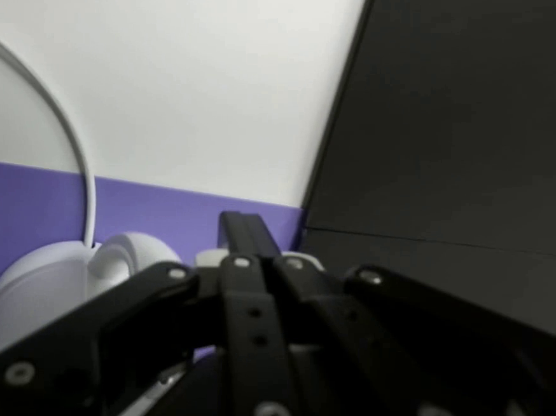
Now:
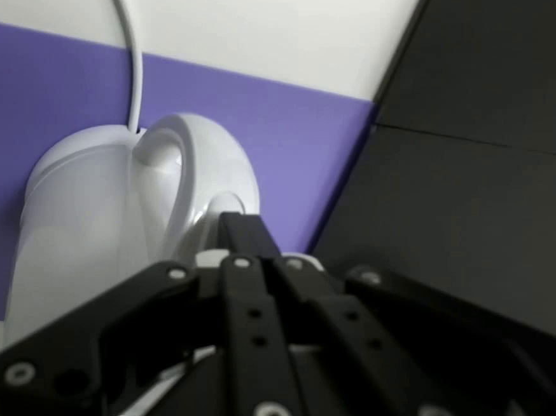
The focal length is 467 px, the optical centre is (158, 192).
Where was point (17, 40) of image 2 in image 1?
out of view
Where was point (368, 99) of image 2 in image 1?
[297, 206]
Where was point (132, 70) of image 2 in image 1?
[85, 192]
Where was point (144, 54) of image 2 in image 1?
[96, 178]
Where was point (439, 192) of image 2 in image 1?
hidden
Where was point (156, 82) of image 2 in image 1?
[108, 202]
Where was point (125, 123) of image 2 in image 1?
[81, 239]
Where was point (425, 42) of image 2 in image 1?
[337, 157]
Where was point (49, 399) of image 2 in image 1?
on the gripper
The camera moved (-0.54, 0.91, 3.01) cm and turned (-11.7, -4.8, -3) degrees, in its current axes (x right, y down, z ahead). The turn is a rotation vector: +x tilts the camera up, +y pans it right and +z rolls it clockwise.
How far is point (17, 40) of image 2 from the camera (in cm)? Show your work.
In image 1: out of view, so can't triangulate
Depth by eye ≈ 29.4 cm
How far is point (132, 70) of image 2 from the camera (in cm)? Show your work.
In image 1: (85, 192)
Lens distortion: small
With the camera's turn undone = (85, 192) rotated by (11.7, 4.8, 3) degrees = (126, 93)
Shift in y = 93 − 70 = 23 px
Pixels from centre = 93 − 192 = -99 px
Depth = (focal length × move down − pixels from centre × move ahead) ÷ shift = (467 × 0.91 − (-99) × 3.01) ÷ 23 = (424.97 − (-297.99)) ÷ 23 = 722.96 ÷ 23 = 31.4 cm
